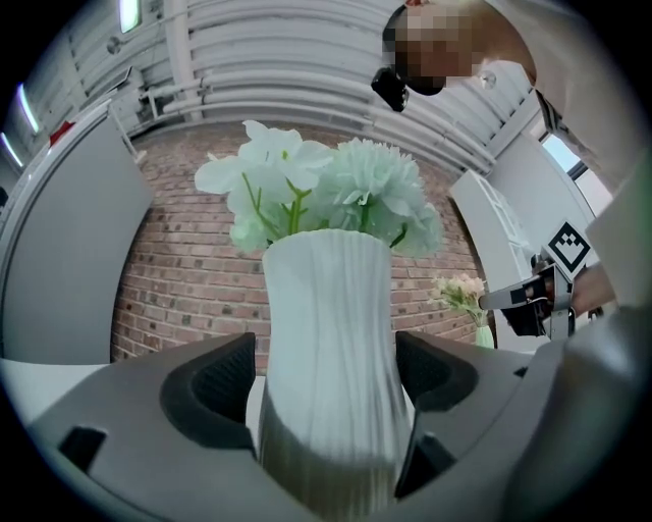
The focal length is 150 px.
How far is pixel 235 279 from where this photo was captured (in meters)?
0.555

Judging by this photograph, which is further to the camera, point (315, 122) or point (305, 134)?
point (315, 122)

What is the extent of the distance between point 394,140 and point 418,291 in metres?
1.579

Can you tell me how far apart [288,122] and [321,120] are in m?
0.325

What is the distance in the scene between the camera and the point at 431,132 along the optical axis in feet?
3.696

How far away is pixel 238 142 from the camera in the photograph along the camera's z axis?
0.878m

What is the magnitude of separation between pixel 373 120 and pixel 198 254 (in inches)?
68.87

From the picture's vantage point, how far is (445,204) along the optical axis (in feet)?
3.617

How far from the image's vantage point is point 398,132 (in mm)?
1211

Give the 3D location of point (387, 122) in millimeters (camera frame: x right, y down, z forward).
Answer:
(591, -1344, 1150)

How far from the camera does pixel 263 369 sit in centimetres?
45.2

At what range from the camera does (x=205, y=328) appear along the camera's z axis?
18.08 inches

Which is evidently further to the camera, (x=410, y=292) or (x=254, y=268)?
(x=410, y=292)

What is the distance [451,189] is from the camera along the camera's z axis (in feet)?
3.592

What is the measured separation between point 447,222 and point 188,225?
65.41 inches

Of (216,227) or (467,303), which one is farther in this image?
(216,227)

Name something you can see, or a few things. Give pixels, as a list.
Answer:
- ribbed white vase (326, 336)

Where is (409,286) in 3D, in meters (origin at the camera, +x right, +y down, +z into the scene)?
(0.403, 0.133, 0.700)
